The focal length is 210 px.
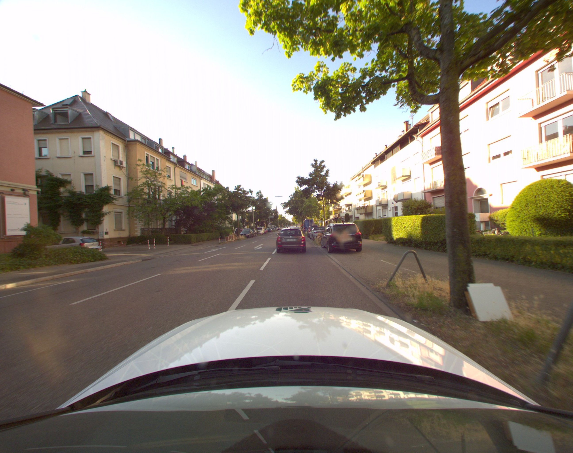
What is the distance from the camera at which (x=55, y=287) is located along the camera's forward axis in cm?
647

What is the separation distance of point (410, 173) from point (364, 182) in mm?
14347

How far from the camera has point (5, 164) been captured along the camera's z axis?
46.6 feet

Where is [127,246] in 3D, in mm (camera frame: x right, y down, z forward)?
(-16772, 2221, 22122)

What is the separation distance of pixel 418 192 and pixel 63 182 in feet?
122

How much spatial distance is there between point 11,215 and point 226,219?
20.8 metres

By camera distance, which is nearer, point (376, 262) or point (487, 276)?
point (487, 276)

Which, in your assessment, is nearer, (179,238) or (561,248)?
(561,248)

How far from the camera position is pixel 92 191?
2189cm

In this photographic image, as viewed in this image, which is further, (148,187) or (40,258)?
(148,187)

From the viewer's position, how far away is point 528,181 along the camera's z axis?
506 inches

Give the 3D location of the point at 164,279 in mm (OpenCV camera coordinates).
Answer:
(-3870, 1639, 6582)

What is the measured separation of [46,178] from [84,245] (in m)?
15.3

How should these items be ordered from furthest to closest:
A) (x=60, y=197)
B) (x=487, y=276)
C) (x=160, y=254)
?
(x=60, y=197)
(x=160, y=254)
(x=487, y=276)

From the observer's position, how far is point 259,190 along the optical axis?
48238 millimetres

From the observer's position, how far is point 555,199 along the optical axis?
9802mm

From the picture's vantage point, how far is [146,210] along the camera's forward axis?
74.1ft

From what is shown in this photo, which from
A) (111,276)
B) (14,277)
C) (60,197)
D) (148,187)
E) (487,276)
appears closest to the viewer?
(487,276)

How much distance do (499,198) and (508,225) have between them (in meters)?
4.61

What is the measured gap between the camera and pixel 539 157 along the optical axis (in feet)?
38.0

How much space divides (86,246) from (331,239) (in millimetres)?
14666

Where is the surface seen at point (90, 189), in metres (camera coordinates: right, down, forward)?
(-18.52, -3.28, 19.91)

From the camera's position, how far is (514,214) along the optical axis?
11.0 metres
